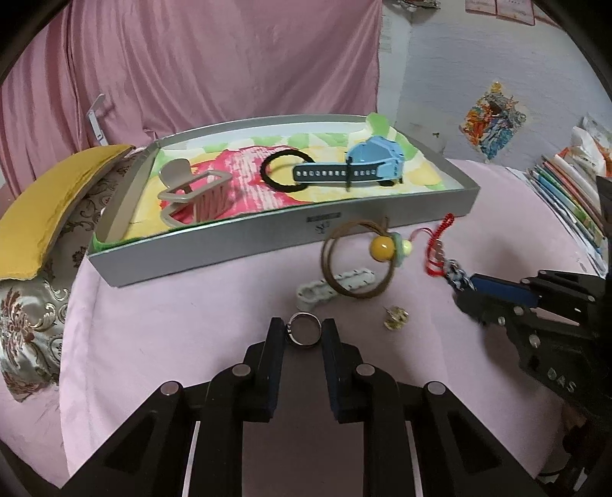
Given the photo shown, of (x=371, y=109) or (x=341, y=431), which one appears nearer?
(x=341, y=431)

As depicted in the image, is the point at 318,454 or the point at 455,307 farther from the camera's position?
the point at 455,307

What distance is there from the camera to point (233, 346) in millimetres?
119

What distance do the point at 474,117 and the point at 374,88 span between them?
604 millimetres

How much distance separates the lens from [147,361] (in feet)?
0.352

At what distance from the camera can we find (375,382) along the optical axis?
6.7cm

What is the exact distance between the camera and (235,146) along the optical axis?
0.944ft

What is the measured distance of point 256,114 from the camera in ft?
3.367

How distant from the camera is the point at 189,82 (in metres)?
0.775

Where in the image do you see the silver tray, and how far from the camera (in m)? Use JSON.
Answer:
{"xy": [214, 256], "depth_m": 0.146}

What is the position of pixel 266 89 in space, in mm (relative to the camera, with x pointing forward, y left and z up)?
(924, 177, 885)

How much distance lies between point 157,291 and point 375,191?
204mm

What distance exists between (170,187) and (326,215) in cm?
12.0

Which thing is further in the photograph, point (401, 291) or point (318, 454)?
point (401, 291)

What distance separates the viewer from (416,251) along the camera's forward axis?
170 mm

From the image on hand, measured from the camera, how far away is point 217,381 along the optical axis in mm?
69

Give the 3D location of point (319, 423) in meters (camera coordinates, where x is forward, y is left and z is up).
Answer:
(0.095, -0.008, -0.076)

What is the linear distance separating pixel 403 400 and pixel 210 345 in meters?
0.100

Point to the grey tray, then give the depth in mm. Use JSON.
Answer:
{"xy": [268, 245], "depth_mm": 153}
